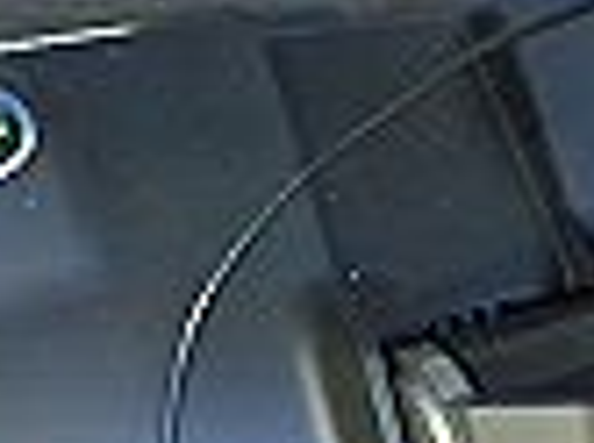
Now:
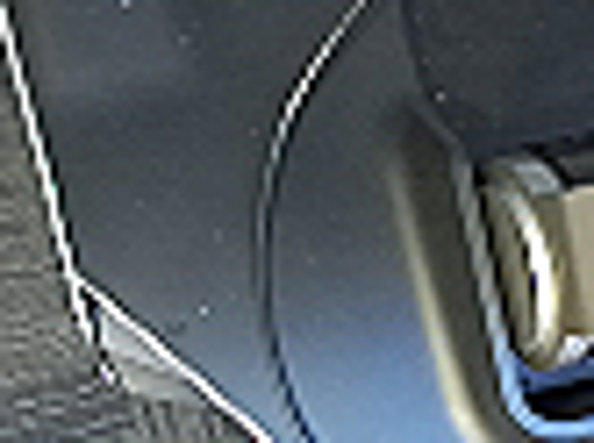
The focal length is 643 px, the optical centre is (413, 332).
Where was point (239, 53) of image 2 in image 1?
[148, 245]
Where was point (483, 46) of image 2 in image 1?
[393, 222]
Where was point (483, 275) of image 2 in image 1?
out of view
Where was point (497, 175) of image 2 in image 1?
[407, 367]
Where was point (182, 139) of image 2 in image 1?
[85, 334]
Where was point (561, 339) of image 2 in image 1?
out of view
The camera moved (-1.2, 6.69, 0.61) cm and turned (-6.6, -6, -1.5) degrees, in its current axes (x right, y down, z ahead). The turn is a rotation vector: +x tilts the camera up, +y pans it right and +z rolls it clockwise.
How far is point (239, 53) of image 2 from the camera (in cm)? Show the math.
In image 1: (148, 245)
Lens distortion: small
Without the rotation = (148, 245) rotated by (6.6, 6, 1.5) degrees = (222, 167)
Parallax in y = 167 - 53 = 114 px
Pixels from centre = 167 - 332 = -165 px
Depth = (focal length * move down - pixels from centre * move ahead) / parallax = (643 * 6.69 - (-165) * 0.61) / 114 = (4301.67 - (-100.65)) / 114 = 4402.32 / 114 = 38.6 cm
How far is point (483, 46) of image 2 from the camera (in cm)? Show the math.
In image 1: (393, 222)
Lens distortion: small
Without the rotation = (393, 222) rotated by (6.6, 6, 1.5) degrees = (465, 144)
Parallax in y = 144 - 46 = 98 px
Pixels from centre = 144 - 332 = -188 px
Depth = (focal length * move down - pixels from centre * move ahead) / parallax = (643 * 6.69 - (-188) * 0.61) / 98 = (4301.67 - (-114.68)) / 98 = 4416.35 / 98 = 45.1 cm
